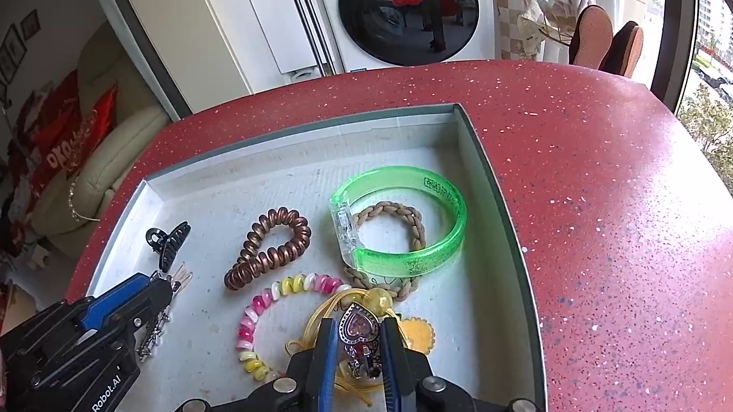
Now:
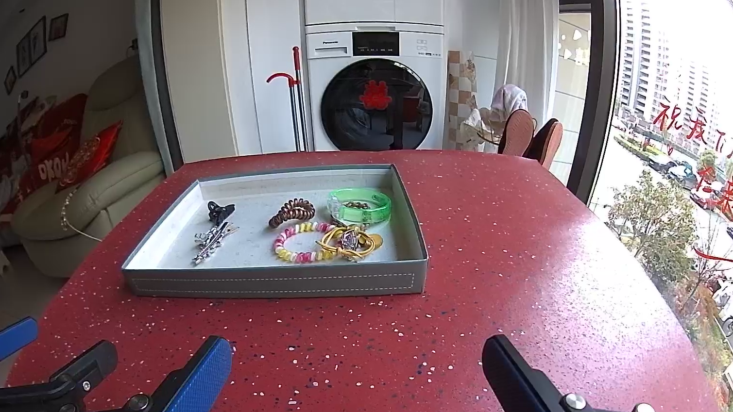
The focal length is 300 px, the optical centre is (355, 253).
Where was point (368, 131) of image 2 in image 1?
[403, 30]
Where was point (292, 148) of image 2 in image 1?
[313, 62]
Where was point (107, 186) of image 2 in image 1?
[105, 164]
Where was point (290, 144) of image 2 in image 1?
[309, 58]
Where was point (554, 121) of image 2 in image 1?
[634, 25]
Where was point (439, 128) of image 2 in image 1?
[489, 22]
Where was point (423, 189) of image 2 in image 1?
[515, 147]
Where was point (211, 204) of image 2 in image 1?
[154, 230]
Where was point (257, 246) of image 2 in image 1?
[215, 330]
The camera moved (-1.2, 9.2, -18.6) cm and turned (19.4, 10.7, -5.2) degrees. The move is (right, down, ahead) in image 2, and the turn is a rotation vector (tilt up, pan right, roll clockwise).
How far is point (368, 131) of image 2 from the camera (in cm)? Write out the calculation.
Match in image 1: (403, 30)
Lens distortion: too large to triangulate
Estimated depth: about 127.9 cm
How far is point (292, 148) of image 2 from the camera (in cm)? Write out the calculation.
Match in image 1: (313, 62)
Lens distortion: too large to triangulate
Estimated depth: about 136.8 cm
